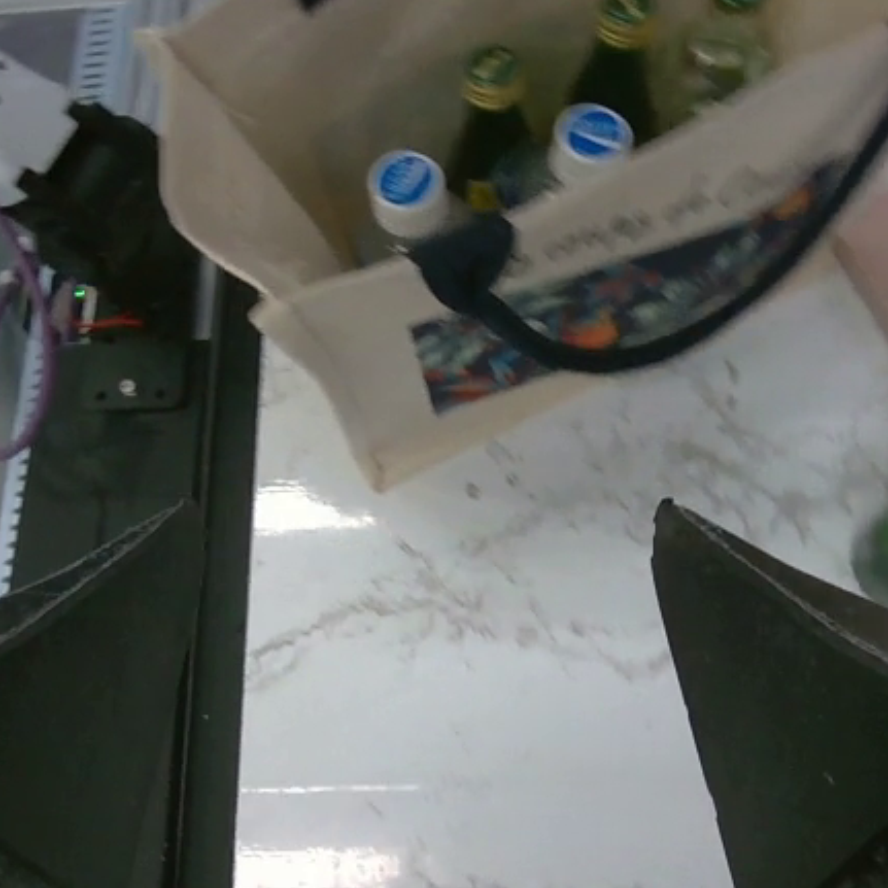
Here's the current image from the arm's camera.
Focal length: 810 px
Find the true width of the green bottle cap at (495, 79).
roughly 0.027 m
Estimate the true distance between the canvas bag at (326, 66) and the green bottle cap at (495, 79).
roughly 0.078 m
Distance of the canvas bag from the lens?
roughly 0.368 m
